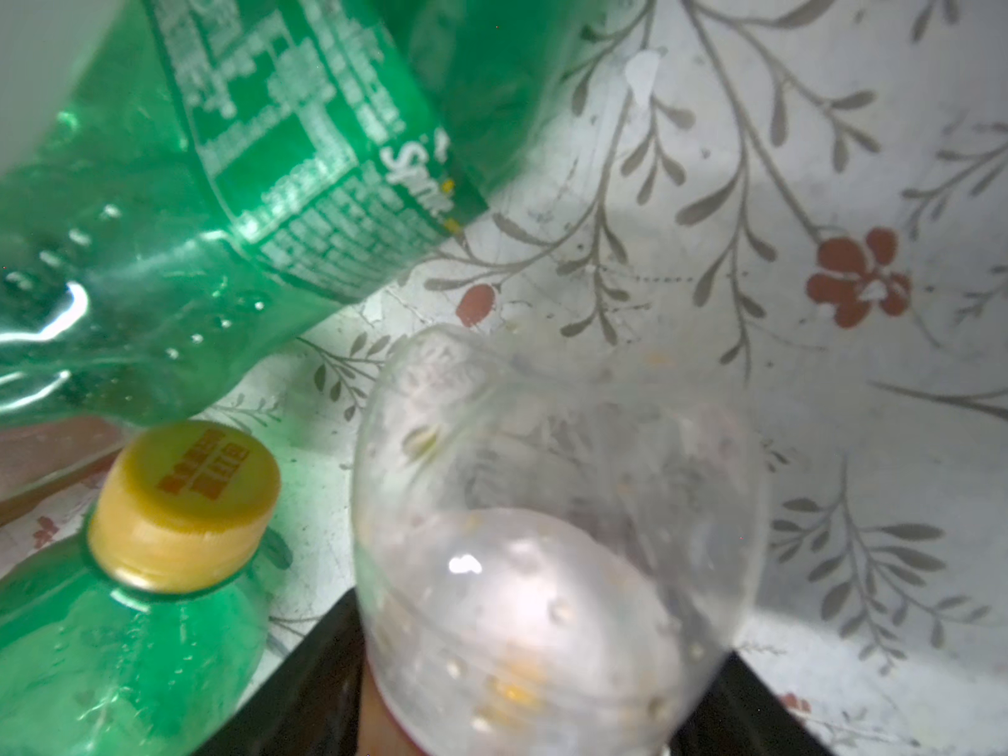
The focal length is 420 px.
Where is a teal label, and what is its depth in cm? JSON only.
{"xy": [320, 140], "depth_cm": 5.3}
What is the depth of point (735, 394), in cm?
9.4
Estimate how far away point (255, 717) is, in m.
0.06
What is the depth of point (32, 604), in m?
0.09
